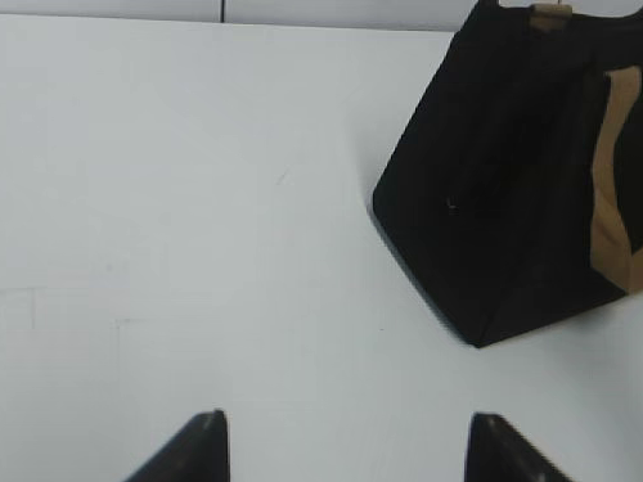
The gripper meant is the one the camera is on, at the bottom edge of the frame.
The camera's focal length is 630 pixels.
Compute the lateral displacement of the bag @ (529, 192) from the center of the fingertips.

10.0 centimetres to the right

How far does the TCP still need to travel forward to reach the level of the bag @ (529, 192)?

~24.3 centimetres

